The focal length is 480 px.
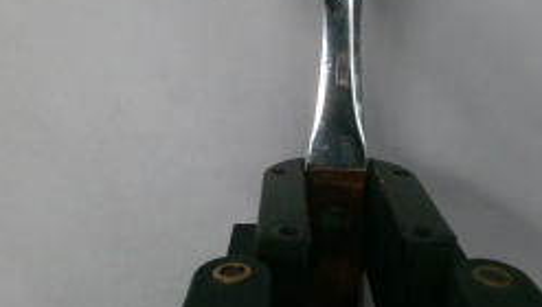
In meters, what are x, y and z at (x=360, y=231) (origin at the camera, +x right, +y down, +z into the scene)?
(0.017, 0.015, 0.088)

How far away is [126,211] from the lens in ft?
0.40

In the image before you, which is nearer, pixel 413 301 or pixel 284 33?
pixel 413 301

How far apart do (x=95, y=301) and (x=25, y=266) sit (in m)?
0.02

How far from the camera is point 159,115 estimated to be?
4.83 inches

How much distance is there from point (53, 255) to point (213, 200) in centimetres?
4.5

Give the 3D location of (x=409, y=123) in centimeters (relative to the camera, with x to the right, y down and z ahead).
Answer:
(3.3, -0.7, 11.4)

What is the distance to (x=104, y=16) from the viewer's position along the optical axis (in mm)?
125

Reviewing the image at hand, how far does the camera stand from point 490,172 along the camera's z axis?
0.365 feet

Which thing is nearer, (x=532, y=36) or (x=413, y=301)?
(x=413, y=301)

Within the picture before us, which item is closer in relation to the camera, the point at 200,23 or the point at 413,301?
the point at 413,301

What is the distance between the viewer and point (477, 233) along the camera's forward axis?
0.364ft

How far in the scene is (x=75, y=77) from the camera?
0.13 meters

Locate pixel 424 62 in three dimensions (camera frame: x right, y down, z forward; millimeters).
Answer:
(37, -22, 114)

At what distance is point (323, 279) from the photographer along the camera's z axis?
0.09 metres

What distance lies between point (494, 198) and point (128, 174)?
9.0cm

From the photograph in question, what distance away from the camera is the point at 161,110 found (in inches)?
4.83

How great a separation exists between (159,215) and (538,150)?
3.69 inches

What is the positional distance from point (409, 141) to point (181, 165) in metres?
0.06

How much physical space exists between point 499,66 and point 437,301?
0.07m

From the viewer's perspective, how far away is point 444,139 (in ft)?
0.37
